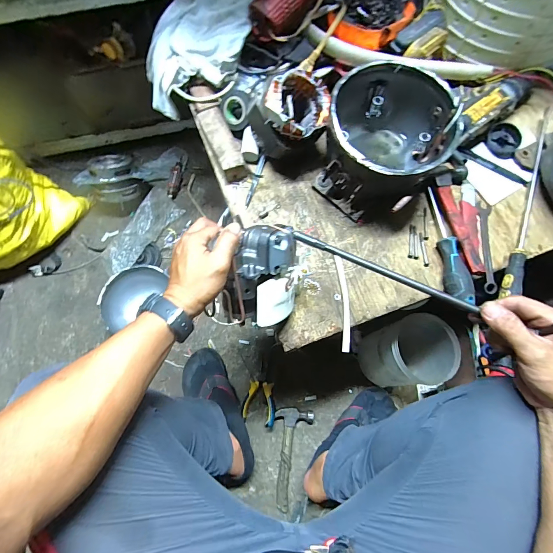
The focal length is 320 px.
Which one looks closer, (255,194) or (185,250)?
(185,250)

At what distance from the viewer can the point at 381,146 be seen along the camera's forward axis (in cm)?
55.1

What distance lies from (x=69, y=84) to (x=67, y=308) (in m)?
0.521

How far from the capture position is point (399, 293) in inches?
19.67

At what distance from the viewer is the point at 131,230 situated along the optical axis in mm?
821

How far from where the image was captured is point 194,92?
55.7cm

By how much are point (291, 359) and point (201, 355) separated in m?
0.214

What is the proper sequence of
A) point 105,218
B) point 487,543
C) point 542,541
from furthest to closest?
point 105,218
point 487,543
point 542,541

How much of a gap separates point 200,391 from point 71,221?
1.847 ft

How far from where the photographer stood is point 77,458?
27.5cm

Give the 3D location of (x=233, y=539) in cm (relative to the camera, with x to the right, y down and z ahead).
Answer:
(-5.2, 32.1, 39.1)

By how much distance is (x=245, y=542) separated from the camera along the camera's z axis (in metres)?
0.396

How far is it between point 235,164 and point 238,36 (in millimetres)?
210

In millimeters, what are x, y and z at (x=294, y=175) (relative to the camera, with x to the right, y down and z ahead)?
(31, -174, 550)

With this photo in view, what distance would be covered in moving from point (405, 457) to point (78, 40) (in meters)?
0.974

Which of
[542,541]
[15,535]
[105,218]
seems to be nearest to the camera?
[15,535]

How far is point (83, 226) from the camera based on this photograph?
86.3 cm

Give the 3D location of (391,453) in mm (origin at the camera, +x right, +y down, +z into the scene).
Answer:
(161, 250, 451)

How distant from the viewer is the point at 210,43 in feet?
1.745

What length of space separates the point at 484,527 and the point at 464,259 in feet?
1.102

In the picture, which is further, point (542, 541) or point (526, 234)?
point (526, 234)

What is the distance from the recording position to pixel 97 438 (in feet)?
0.951

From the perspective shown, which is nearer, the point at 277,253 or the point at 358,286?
the point at 277,253
